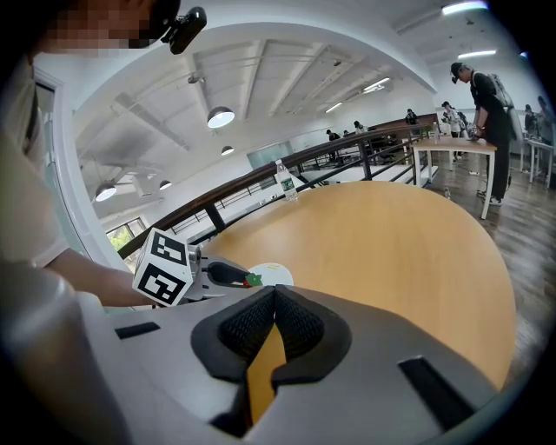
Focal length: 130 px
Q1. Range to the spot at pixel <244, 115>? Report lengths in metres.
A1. 4.50

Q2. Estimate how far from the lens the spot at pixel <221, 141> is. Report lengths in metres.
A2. 4.95

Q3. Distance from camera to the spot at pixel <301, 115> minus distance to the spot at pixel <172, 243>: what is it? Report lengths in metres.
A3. 5.39

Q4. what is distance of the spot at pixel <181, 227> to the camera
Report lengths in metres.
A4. 5.40

